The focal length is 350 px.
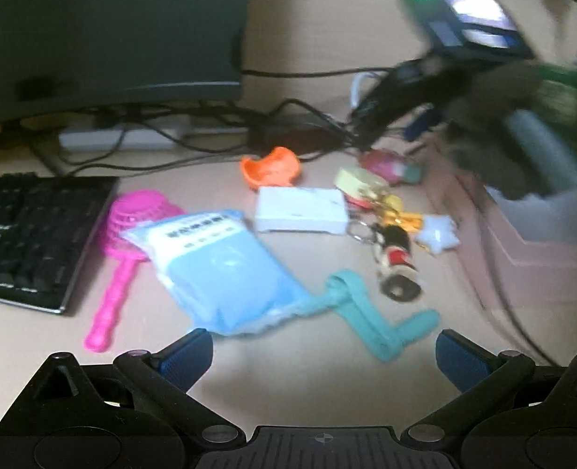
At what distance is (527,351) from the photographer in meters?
0.205

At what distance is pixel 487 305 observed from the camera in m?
0.242

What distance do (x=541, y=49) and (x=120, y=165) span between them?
1.975 ft

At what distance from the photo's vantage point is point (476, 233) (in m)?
0.256

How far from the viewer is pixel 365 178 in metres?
0.337

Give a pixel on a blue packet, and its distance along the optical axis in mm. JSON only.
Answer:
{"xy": [223, 273], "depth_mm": 202}

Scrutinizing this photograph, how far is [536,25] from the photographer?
34.5 centimetres

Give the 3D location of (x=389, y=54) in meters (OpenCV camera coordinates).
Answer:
(0.126, -0.238, 0.403)

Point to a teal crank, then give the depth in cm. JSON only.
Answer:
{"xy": [371, 317], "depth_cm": 22.7}

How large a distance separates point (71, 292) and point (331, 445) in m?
0.224

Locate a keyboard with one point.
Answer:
(17, 233)

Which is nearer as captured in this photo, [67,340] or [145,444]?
[145,444]

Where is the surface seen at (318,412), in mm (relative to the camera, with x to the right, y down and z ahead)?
(15, 98, 177)

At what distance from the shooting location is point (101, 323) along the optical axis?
0.208 metres

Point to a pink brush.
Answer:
[127,249]

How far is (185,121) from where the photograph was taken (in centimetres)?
42.4

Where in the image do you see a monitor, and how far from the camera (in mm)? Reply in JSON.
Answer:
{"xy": [87, 17], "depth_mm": 245}

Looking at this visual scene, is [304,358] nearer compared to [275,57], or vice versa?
[304,358]

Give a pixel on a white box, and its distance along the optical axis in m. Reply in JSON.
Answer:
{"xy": [301, 216], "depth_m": 0.287}

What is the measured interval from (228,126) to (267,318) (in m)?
0.314

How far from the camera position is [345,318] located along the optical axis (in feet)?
0.747

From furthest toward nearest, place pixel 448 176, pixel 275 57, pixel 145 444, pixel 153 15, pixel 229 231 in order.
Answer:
pixel 275 57 > pixel 448 176 > pixel 153 15 > pixel 229 231 > pixel 145 444

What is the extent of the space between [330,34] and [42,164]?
39.6 centimetres
